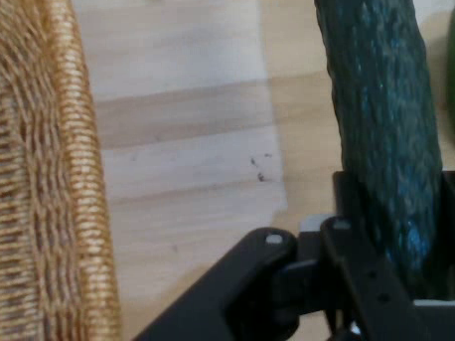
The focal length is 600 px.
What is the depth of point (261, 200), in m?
0.271
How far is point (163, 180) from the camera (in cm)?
27.2
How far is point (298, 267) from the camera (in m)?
0.131
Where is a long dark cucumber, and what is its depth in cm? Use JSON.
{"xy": [375, 48], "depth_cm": 16.3}
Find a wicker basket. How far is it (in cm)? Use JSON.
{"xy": [42, 258], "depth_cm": 25.2}
